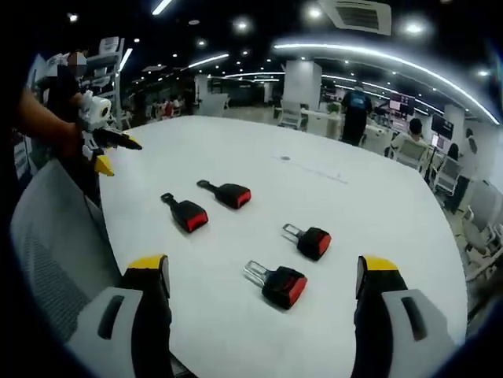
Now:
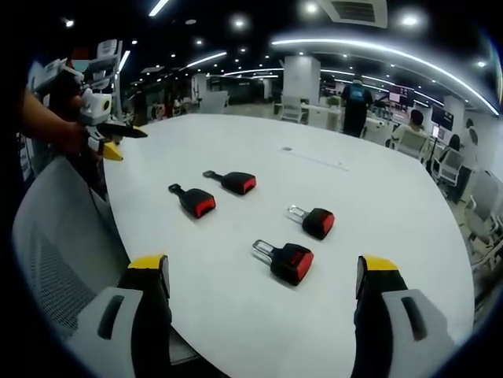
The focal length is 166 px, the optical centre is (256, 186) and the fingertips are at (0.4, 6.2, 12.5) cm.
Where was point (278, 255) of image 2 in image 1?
[271, 278]
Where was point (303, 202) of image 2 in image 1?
[299, 221]
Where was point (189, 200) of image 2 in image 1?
[181, 213]
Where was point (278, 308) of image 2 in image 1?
[270, 331]
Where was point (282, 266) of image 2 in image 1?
[274, 291]
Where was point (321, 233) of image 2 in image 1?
[317, 254]
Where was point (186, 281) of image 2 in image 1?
[178, 299]
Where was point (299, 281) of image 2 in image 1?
[291, 306]
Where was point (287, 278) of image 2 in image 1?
[278, 302]
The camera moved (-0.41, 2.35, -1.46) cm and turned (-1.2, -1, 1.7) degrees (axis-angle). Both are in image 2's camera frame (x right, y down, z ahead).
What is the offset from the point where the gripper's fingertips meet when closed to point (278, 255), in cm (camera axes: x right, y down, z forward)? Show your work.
In image 1: (271, 278)
Lens distortion: too large to triangulate
Estimated depth ≈ 20.7 cm
Right of the camera ≈ 2.9 cm
Down from the camera ≈ 9.2 cm
Offset = (right, down, depth) − fingertips = (2.9, 9.2, 20.7) − (0.4, 6.2, 12.5) = (2.5, 3.0, 8.2) cm
Would closing now pinch that exact spot? no
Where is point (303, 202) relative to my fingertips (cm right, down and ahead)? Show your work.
In image 1: (299, 221)
Lens distortion: too large to triangulate
Estimated depth ≈ 35.7 cm
Right of the camera ≈ 10.5 cm
Down from the camera ≈ 3.6 cm
Offset = (right, down, depth) − fingertips = (10.5, 3.6, 35.7) − (0.4, 6.2, 12.5) = (10.1, -2.6, 23.2) cm
Would closing now pinch that exact spot? no
